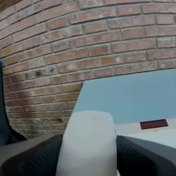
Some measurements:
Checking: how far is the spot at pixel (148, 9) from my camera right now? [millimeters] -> Approximately 406 millimeters
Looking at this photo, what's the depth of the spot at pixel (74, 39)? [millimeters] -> Approximately 510 millimeters
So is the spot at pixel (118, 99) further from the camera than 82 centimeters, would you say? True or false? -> False
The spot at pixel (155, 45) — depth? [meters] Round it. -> Approximately 0.47 meters
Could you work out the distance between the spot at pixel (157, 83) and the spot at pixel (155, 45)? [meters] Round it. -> Approximately 0.22 meters
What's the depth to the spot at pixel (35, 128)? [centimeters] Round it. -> Approximately 81 centimeters
